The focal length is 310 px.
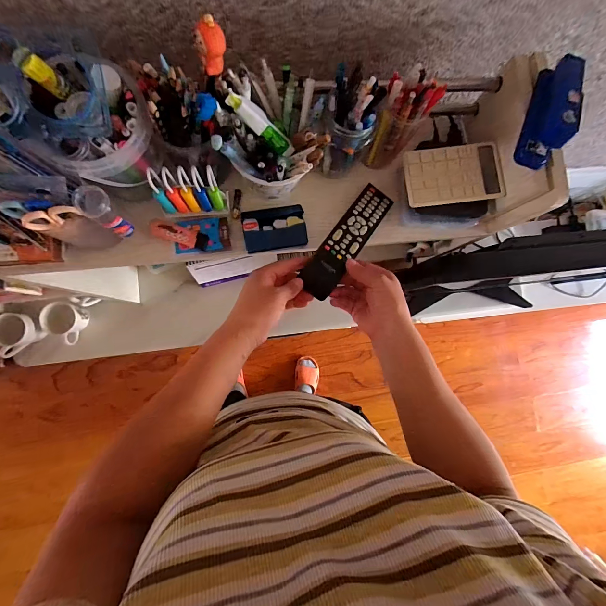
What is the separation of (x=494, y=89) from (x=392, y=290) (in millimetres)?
321

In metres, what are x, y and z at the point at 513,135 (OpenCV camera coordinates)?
(0.284, -0.225, 0.411)

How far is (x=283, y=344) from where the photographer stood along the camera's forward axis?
141.1 cm

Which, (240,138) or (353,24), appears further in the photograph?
(353,24)

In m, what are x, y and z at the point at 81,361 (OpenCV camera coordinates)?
(-0.968, 0.257, 1.335)

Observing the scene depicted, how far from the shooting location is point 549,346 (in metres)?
1.519

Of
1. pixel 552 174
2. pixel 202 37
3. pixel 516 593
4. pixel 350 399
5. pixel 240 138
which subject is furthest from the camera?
pixel 350 399

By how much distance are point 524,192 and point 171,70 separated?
44.7 cm

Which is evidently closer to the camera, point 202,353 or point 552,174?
point 202,353

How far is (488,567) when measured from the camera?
0.549ft

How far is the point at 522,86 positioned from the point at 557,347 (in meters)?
1.585

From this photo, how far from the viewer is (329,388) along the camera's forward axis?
1446 millimetres

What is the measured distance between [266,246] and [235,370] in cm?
18.7

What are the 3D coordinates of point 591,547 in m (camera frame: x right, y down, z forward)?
(1.459, 1.236, 1.543)

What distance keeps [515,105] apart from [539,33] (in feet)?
0.434

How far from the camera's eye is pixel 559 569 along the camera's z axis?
185 millimetres

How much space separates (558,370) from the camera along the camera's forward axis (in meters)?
1.571

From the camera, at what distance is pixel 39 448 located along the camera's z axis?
55.56 inches

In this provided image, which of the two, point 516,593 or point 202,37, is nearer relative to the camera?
point 516,593

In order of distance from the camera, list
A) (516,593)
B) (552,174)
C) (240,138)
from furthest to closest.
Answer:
(552,174) > (240,138) > (516,593)

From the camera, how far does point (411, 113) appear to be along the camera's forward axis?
36.8 centimetres

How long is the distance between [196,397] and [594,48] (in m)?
0.755

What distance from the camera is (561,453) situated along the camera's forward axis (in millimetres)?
1547
